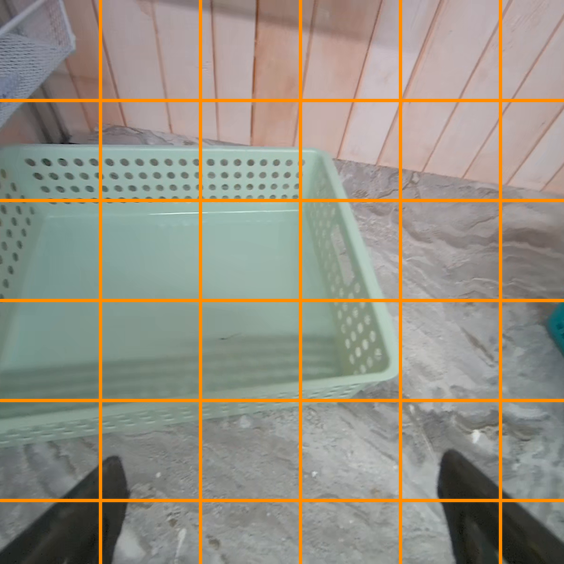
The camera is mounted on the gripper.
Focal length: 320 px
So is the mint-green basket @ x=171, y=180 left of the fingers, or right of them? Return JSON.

{"answer": "left"}

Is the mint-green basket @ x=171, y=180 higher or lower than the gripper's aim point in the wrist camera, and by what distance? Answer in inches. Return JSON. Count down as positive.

{"down_in": -1.3}

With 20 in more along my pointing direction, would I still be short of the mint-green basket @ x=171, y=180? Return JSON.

{"answer": false}

